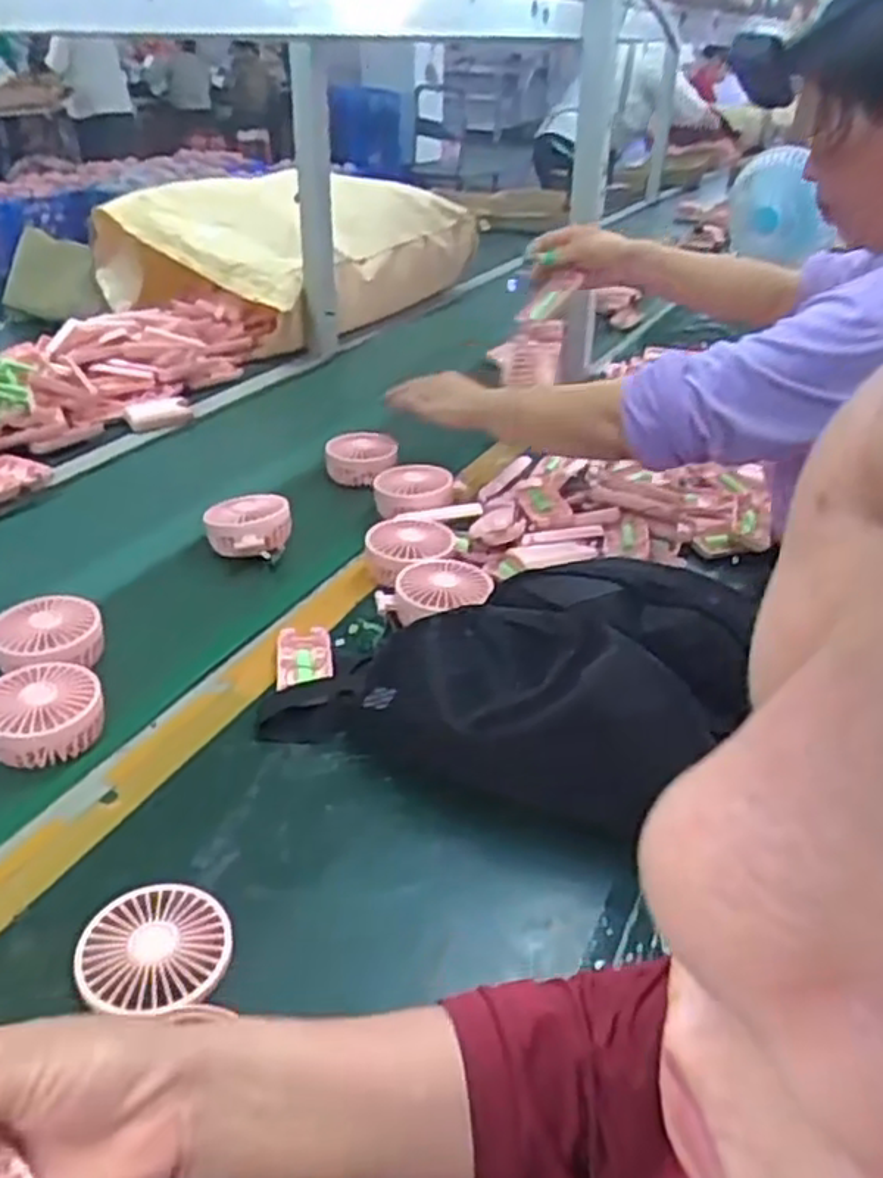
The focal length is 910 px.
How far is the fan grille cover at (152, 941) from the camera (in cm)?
54.7
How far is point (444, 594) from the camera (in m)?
0.822
